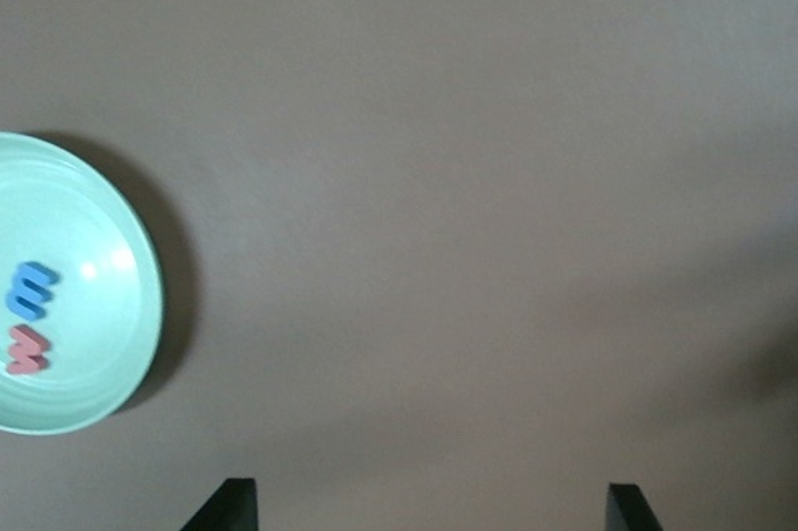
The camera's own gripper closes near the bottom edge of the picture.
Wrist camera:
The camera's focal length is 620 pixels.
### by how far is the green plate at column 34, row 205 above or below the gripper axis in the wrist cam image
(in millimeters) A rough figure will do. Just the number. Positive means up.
+92

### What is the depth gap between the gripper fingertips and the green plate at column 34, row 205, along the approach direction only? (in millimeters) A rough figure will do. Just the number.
247

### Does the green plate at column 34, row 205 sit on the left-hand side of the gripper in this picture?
Yes.

